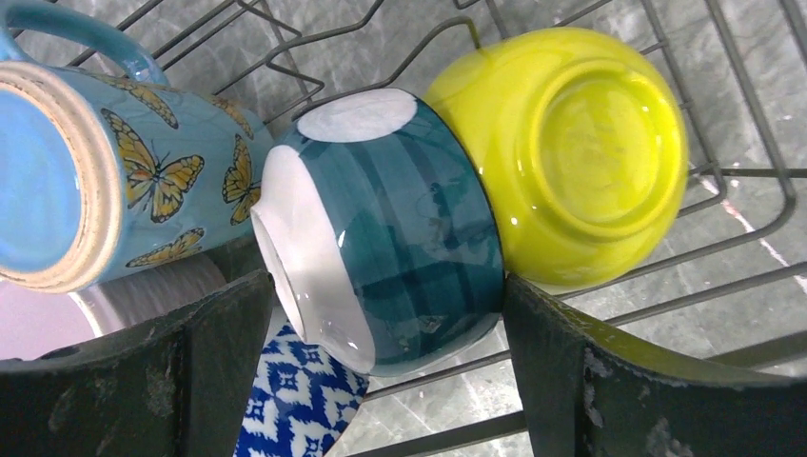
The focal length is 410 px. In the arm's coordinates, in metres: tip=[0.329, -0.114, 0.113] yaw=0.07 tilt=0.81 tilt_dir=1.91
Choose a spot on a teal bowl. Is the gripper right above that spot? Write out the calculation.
Teal bowl: at (409, 238)
Going straight down, the gripper lands at: (385, 279)
Error right in the image: about 0.014 m
Error up in the image: about 0.018 m
Image right, in the arm's axes = (cos(yaw), sin(yaw)) = (cos(0.07), sin(0.07)) = (0.998, 0.070)
Image up, in the arm's axes = (-sin(yaw), cos(yaw)) = (-0.070, 0.998)
Move = error right * image right + error up * image up = 0.014 * (0.998, 0.070) + 0.018 * (-0.070, 0.998) = (0.013, 0.019) m
Target = tip + move = (0.329, -0.114) + (0.013, 0.019) = (0.342, -0.095) m
Length of the move = sqrt(0.013^2 + 0.019^2) = 0.023 m
Lined up (within 0.02 m)? 0.023 >= 0.02, so no
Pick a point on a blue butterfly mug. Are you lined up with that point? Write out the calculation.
Blue butterfly mug: at (162, 181)
Going straight down, the gripper lands at: (385, 279)
Error right in the image: about -0.087 m
Error up in the image: about 0.034 m
Image right, in the arm's axes = (cos(yaw), sin(yaw)) = (cos(0.07), sin(0.07)) = (0.998, 0.070)
Image up, in the arm's axes = (-sin(yaw), cos(yaw)) = (-0.070, 0.998)
Move = error right * image right + error up * image up = -0.087 * (0.998, 0.070) + 0.034 * (-0.070, 0.998) = (-0.089, 0.028) m
Target = tip + move = (0.329, -0.114) + (-0.089, 0.028) = (0.240, -0.086) m
Length of the move = sqrt((-0.089)^2 + 0.028^2) = 0.093 m
Lined up (within 0.02 m)? 0.093 >= 0.02, so no
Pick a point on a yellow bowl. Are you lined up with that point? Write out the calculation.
Yellow bowl: at (571, 153)
Going straight down, the gripper lands at: (385, 279)
Error right in the image: about 0.061 m
Error up in the image: about 0.045 m
Image right, in the arm's axes = (cos(yaw), sin(yaw)) = (cos(0.07), sin(0.07)) = (0.998, 0.070)
Image up, in the arm's axes = (-sin(yaw), cos(yaw)) = (-0.070, 0.998)
Move = error right * image right + error up * image up = 0.061 * (0.998, 0.070) + 0.045 * (-0.070, 0.998) = (0.058, 0.049) m
Target = tip + move = (0.329, -0.114) + (0.058, 0.049) = (0.387, -0.065) m
Length of the move = sqrt(0.058^2 + 0.049^2) = 0.076 m
Lined up (within 0.02 m)? 0.076 >= 0.02, so no
